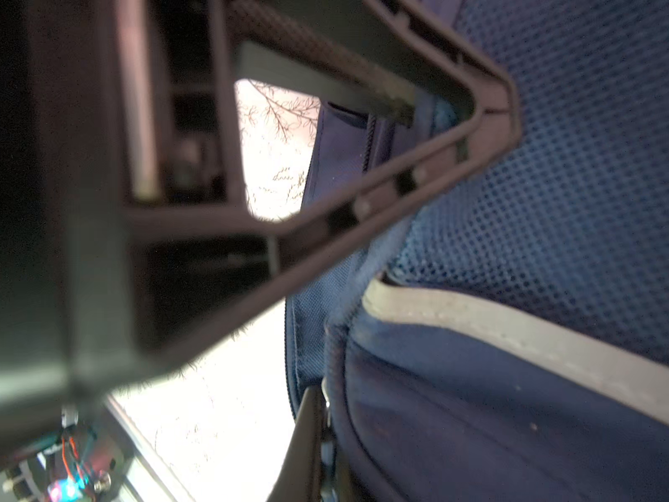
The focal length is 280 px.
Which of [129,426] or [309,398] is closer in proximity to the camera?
[309,398]

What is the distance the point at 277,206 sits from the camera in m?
0.20

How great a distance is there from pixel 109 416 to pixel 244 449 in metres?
0.15

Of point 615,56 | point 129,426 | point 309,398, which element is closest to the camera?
point 615,56

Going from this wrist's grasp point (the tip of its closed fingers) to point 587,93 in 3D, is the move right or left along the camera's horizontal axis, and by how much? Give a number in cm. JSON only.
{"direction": "right", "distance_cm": 5.3}

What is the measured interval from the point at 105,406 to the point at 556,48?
1.242ft

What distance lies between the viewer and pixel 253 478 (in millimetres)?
209

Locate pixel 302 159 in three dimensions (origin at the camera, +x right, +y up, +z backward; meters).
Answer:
(-0.022, 0.060, -0.193)

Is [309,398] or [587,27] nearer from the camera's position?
[587,27]

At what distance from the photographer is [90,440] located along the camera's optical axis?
0.26 meters

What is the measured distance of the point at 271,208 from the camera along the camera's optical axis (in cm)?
20.2

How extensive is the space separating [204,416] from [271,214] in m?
0.16

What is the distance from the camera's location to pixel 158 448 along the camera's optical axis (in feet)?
0.80

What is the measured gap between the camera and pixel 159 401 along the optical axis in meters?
0.24

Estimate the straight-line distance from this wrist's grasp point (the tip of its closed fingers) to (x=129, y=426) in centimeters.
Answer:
26.3

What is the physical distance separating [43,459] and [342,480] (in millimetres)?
376

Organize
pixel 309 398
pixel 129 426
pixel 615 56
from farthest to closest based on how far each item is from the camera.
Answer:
pixel 129 426 → pixel 309 398 → pixel 615 56

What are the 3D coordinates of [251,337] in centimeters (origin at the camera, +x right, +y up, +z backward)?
(-6.2, -6.0, -21.0)

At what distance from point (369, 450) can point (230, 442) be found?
0.642 ft

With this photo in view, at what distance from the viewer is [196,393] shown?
0.750 ft

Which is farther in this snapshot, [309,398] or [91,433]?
[91,433]

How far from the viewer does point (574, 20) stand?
5.6 centimetres

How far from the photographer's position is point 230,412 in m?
0.22

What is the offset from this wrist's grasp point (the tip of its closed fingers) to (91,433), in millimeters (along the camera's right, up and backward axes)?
(-222, -109, -163)

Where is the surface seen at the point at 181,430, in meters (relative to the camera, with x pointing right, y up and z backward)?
(-0.127, -0.139, -0.234)

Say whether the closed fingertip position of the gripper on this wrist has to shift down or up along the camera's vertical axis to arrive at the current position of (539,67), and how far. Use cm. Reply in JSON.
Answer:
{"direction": "up", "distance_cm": 8.5}

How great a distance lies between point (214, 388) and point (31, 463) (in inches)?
9.25
